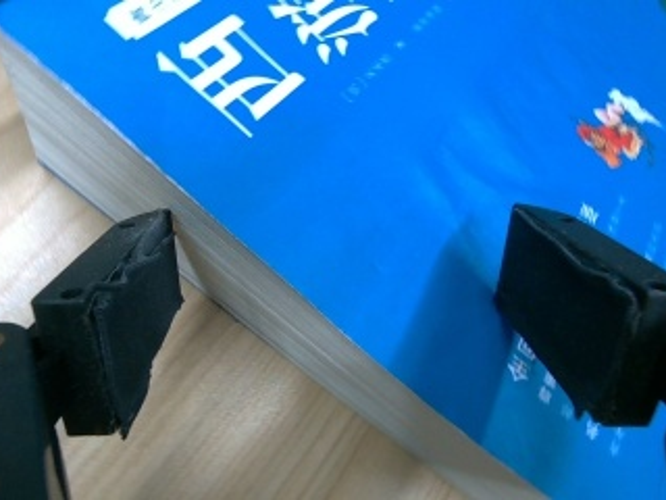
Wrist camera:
the depth at the spot at (200, 434)?
(A) 36mm
(B) 62mm
(C) 21mm
(D) 105mm
D

The spot at (477, 119) or the spot at (513, 357): which one is nearer the camera?
(A) the spot at (477, 119)
(B) the spot at (513, 357)
B

More than 200mm between the camera and the spot at (375, 134)?
(A) Yes
(B) No
B

What is the distance between the camera and the spot at (452, 378)?
(A) 91mm
(B) 174mm
A

Depth reading at the spot at (130, 290)?
(A) 32mm
(B) 15mm
(C) 70mm
(D) 152mm
C

How much distance separates the camera from the spot at (271, 280)?
(A) 88mm
(B) 61mm
A

